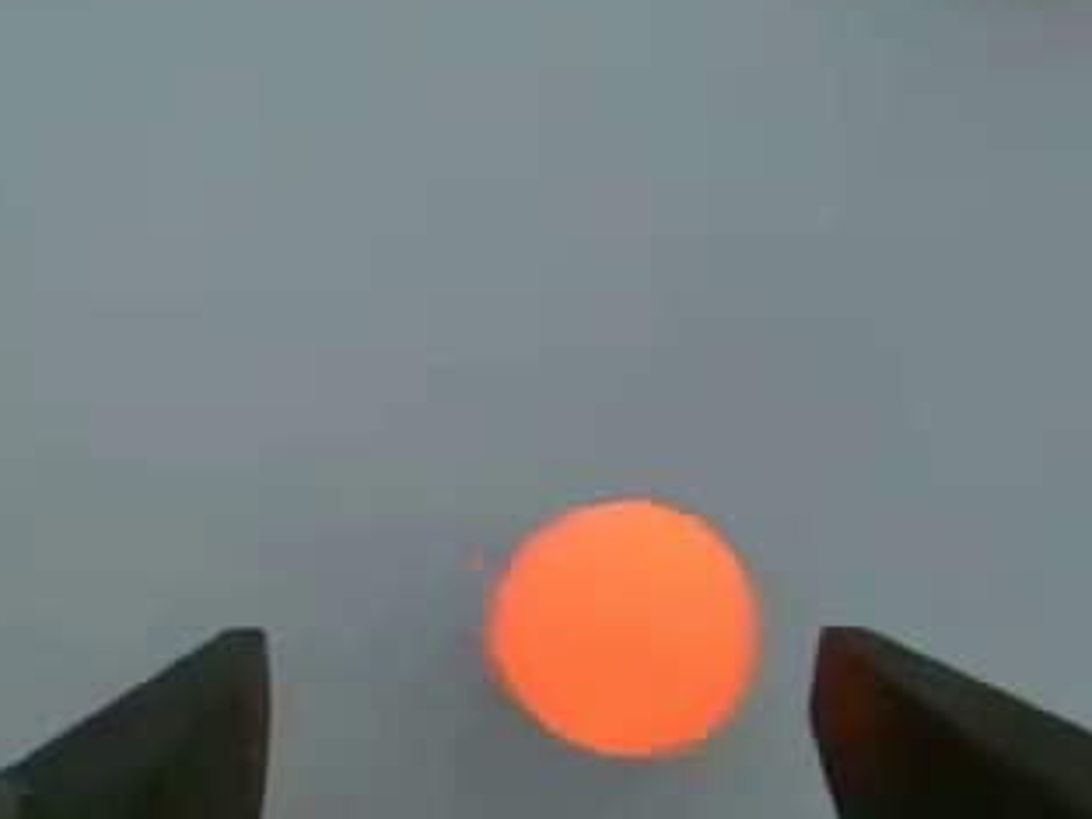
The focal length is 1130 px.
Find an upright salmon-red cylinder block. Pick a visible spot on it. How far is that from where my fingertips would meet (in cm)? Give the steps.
Where the fingertips would meet: pixel (542, 670), depth ≈ 10.9 cm
Upright salmon-red cylinder block: pixel (621, 628), depth ≈ 12.9 cm
Ahead = object depth − fingertip depth = 12.9 − 10.9 = 2.0 cm
Right of the fingertips ≈ 1.1 cm
Down from the fingertips ≈ -0.1 cm
Total distance = √(ahead² + right² + down²) = √(2.0² + 1.1² + (-0.1)²) = 2.3 cm
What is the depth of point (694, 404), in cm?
19.6
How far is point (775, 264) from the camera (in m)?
0.20
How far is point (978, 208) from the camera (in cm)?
20.2
